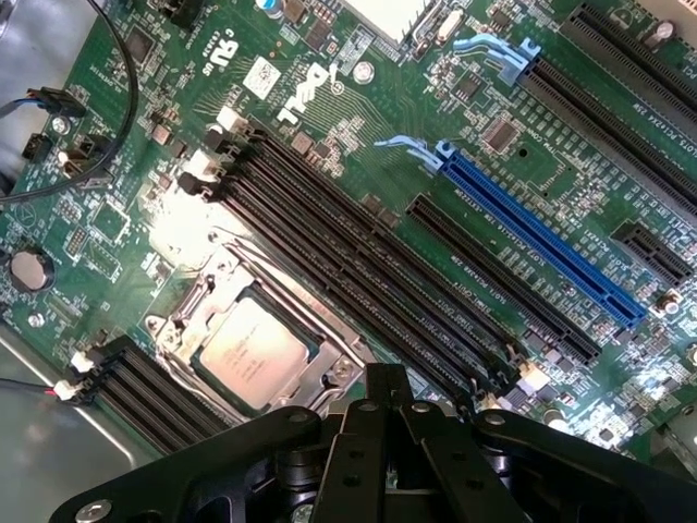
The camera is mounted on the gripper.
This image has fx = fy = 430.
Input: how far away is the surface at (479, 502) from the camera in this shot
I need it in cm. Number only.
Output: 7.1
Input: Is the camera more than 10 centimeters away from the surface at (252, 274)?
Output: Yes.
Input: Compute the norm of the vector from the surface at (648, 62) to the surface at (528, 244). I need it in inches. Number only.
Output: 2.7
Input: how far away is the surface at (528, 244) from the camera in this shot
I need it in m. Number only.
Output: 0.162
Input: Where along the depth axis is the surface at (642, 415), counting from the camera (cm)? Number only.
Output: 16.7
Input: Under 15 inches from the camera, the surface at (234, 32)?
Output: Yes.
